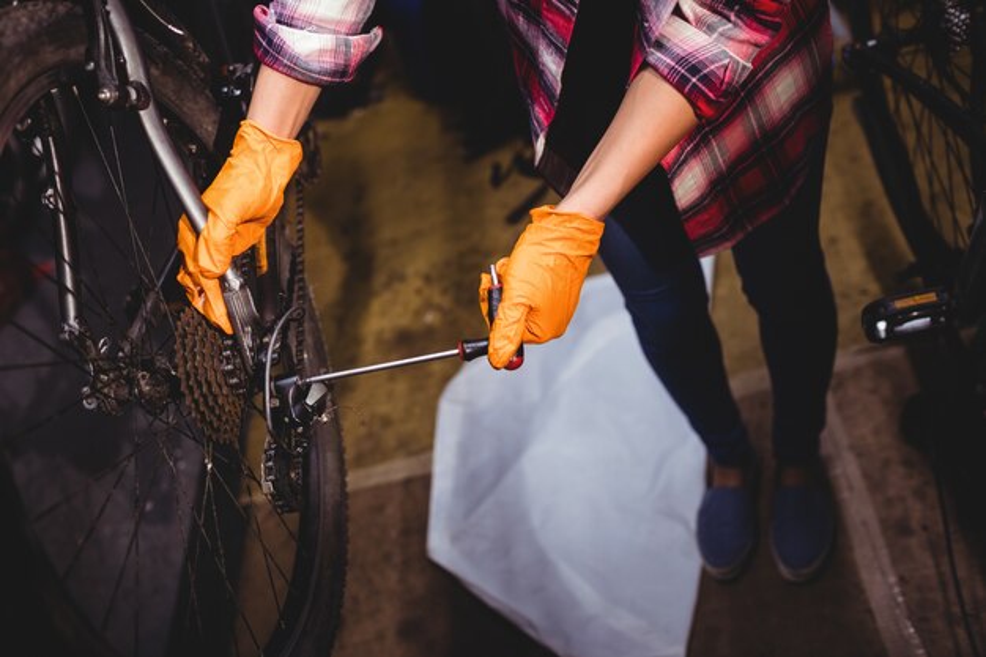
- what is distance of pixel <90, 33> to the camera
- roughly 1.050 m
- Range to the metal tube of frame @ <63, 230>?
- roughly 1.093 m
- what is distance of the orange rubber glove @ <235, 215> to the camera
- roughly 1.051 m
- Not the pixel distance, the real one: how far is the bicycle cassette @ <210, 377> from the metal tube of frame @ <63, 230>?
- roughly 0.183 m
- Tell me the distance between the camera and the bicycle cassette.
- roughly 1.070 m
- Guess how far pixel <92, 7> is from the lens.
- roughly 1.044 m
- please estimate depth for pixel <703, 11>
- roughly 0.927 m
